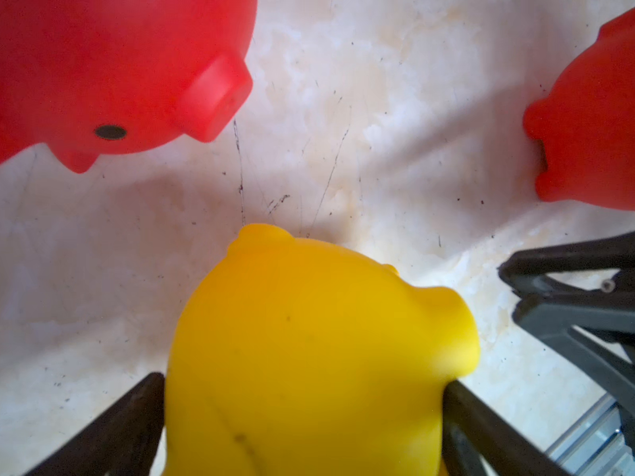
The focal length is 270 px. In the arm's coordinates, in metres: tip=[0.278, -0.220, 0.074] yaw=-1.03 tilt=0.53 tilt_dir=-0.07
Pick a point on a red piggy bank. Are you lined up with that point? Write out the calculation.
Red piggy bank: at (600, 123)
Where the gripper would land: (295, 387)
Offset right in the image ≈ 0.204 m
Offset up in the image ≈ 0.112 m
Image right, in the arm's axes = (cos(yaw), sin(yaw)) = (cos(-1.03), sin(-1.03)) = (0.515, -0.857)
Image up, in the arm's axes = (-sin(yaw), cos(yaw)) = (0.857, 0.515)
Move = offset right × image right + offset up × image up = 0.204 × (0.515, -0.857) + 0.112 × (0.857, 0.515) = (0.201, -0.117) m
New position = tip + move = (0.278, -0.220) + (0.201, -0.117) = (0.479, -0.337) m
Length of the move = √(0.201² + (-0.117)²) = 0.233 m
Lined up (within 0.02 m)? 0.233 ≥ 0.02, so no
